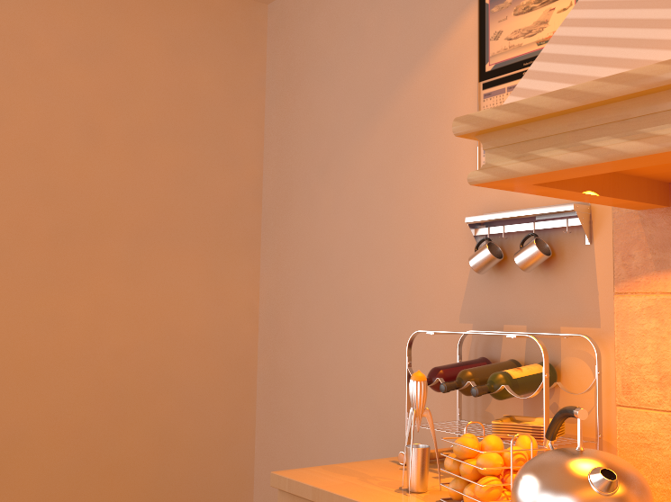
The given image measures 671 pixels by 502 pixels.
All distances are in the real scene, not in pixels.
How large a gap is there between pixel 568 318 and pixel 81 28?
2180 mm

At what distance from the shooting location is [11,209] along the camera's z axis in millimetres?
2962

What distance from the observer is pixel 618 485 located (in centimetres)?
129

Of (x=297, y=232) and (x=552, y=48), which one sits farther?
(x=297, y=232)

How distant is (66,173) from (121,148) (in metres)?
0.24

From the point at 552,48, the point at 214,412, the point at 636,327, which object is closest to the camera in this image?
the point at 552,48

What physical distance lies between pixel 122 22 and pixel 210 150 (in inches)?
24.4

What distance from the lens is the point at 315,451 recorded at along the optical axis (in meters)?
3.09

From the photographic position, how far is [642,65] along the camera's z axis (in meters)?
1.25

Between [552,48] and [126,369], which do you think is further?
[126,369]

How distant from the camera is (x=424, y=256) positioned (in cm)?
263

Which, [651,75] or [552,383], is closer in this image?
[651,75]

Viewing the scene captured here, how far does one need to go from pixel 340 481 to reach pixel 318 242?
1.29 meters

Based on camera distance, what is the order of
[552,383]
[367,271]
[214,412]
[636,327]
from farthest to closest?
[214,412]
[367,271]
[552,383]
[636,327]

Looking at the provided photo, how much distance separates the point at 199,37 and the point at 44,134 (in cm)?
80

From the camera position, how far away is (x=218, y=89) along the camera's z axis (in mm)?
3466

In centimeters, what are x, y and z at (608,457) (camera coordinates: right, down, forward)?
(47, 35, 136)

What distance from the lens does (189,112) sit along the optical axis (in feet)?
11.1

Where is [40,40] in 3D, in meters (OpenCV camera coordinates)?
(-1.12, -0.80, 3.05)

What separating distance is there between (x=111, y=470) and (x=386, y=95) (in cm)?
177

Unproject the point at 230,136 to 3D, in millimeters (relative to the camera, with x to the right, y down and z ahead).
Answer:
(-458, -501, 3486)

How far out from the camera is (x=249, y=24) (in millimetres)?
3568

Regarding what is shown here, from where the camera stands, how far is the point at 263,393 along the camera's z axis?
3445 millimetres
